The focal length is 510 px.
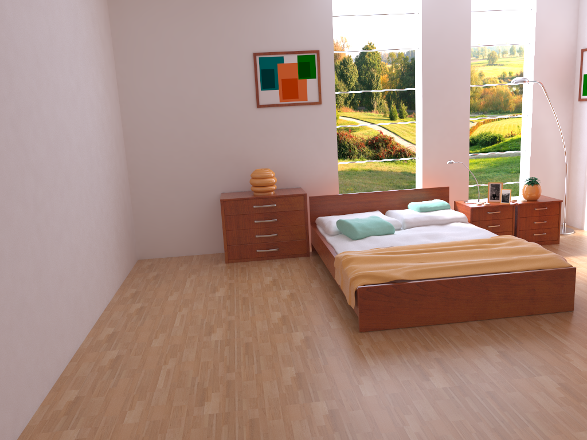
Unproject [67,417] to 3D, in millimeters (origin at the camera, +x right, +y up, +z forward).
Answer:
(-1074, -938, 2415)

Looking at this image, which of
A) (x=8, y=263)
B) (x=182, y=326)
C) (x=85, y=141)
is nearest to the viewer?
(x=8, y=263)

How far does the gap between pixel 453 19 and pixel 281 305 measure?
338 cm

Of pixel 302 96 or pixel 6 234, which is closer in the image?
pixel 6 234

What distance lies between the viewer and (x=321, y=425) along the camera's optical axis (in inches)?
88.2

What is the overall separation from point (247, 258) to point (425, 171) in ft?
6.78

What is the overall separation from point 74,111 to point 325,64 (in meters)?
2.51

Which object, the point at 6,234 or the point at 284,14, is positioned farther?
the point at 284,14

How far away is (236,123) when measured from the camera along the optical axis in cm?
500

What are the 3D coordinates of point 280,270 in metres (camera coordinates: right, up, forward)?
(-0.12, -0.45, 4.53)

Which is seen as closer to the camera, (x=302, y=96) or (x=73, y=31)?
(x=73, y=31)

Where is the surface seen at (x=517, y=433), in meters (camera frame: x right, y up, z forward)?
(0.93, -0.89, 2.11)

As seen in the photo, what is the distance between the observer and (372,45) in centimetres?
704

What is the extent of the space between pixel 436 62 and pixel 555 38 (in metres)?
1.28

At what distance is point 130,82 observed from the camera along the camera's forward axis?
4.81 metres

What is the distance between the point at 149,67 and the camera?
189 inches

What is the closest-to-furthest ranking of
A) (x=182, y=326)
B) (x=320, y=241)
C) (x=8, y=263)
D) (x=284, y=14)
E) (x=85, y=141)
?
(x=8, y=263)
(x=182, y=326)
(x=85, y=141)
(x=320, y=241)
(x=284, y=14)

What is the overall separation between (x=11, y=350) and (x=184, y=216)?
2.92m

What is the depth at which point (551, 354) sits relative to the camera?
276cm

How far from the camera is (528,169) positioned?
5.48 m

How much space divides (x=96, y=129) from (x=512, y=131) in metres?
5.61

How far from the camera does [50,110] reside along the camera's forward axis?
2985 millimetres

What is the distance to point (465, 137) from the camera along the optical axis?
530 cm
